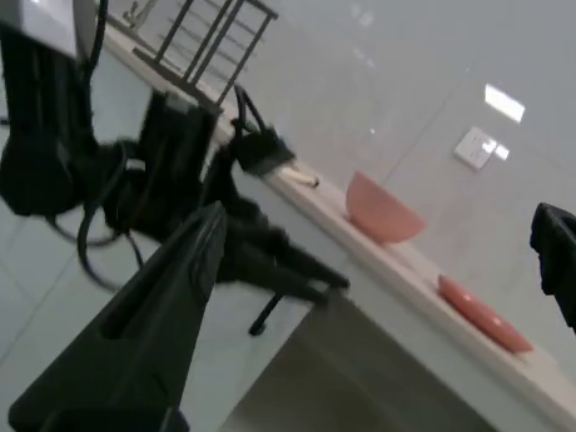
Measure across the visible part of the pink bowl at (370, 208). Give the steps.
Real size ≈ 12.3 cm
Edges: (347, 191), (410, 237)
Apparent size = √((410 - 347)² + (237 - 191)²) = 78 px
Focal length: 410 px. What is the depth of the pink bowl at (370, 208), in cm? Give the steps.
Depth = focal length · real size / apparent size = 410 · 12.3 / 78 = 64.7 cm
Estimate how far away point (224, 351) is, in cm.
58.2
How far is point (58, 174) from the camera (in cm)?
30.8
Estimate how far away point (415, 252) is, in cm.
109.2
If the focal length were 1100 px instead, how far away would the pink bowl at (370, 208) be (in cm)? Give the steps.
Depth = focal length · real size / apparent size = 1100 · 12.3 / 78 = 173.5 cm
